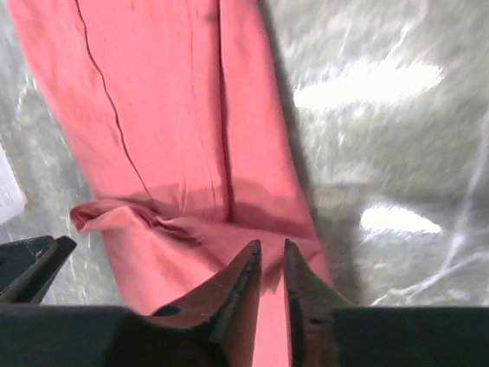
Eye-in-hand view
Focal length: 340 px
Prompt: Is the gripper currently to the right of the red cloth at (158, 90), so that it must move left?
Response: yep

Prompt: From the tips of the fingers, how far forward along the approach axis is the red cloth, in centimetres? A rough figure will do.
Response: 12

